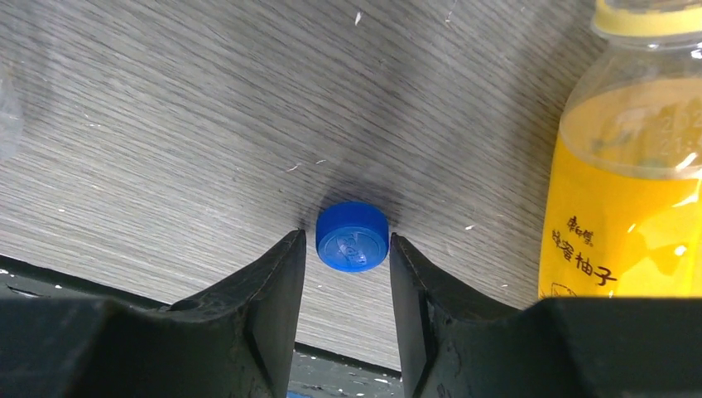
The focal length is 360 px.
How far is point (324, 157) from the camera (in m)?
0.128
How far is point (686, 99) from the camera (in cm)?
7.8
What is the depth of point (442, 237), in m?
0.156
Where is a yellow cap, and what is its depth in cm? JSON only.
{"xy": [635, 18], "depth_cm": 7.0}
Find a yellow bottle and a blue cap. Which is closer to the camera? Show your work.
Yellow bottle: pixel (622, 223), depth ≈ 8.8 cm
Blue cap: pixel (352, 223), depth ≈ 13.6 cm
Compare the depths: 8.8 < 13.6
Closer: yellow bottle
